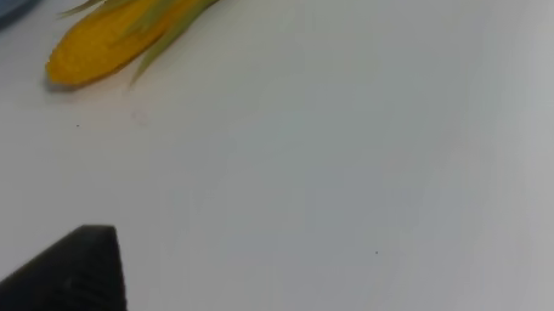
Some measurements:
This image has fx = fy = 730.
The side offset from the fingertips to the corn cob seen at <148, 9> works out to 154 mm left.
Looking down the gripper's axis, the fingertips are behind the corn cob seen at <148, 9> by 368 mm.
